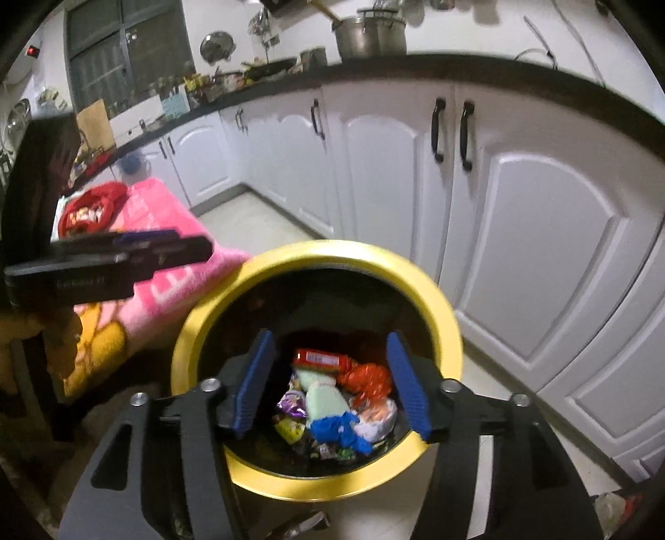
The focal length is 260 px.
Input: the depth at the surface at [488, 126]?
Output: 29.6 cm
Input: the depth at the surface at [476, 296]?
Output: 51.4 cm
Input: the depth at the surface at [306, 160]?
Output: 83.6 cm
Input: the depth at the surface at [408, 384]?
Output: 9.0 cm
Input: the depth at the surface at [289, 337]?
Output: 38.2 cm
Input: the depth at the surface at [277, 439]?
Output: 31.1 cm
